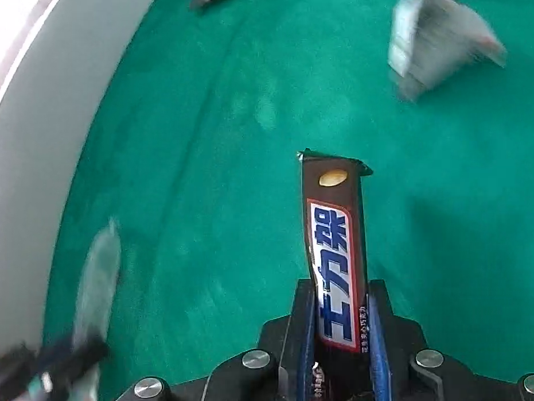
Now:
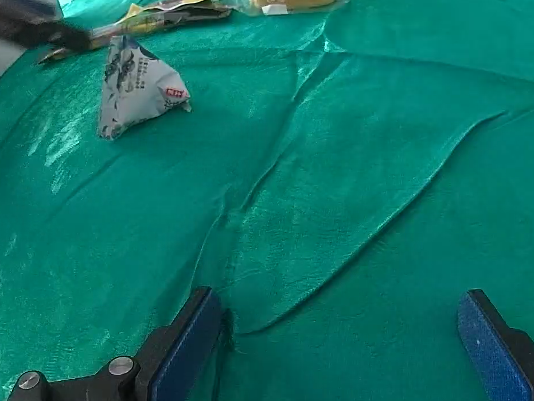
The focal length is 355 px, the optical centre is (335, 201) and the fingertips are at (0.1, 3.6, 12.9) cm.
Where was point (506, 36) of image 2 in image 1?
out of view
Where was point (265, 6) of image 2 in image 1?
out of view
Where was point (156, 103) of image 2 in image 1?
[466, 58]
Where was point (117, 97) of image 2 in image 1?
[416, 50]
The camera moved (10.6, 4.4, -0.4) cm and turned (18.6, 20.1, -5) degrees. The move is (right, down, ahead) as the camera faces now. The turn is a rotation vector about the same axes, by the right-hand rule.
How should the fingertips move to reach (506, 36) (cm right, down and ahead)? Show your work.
Match in image 1: out of view, so can't triangulate
Depth by eye: about 25.0 cm
Right of the camera: about 14.4 cm
Down from the camera: about -13.8 cm
From the fingertips = (right, down, depth) - fingertips = (14.4, -13.8, 25.0) - (0.1, 3.6, 12.9) = (14.3, -17.4, 12.1) cm
Between the fingers? no
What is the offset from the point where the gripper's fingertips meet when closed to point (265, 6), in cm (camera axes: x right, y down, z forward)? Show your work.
Match in image 1: out of view, so can't triangulate
Depth by eye: about 25.5 cm
Right of the camera: about -5.7 cm
Down from the camera: about -16.0 cm
From the fingertips = (right, down, depth) - fingertips = (-5.7, -16.0, 25.5) - (0.1, 3.6, 12.9) = (-5.8, -19.6, 12.6) cm
Between the fingers? no
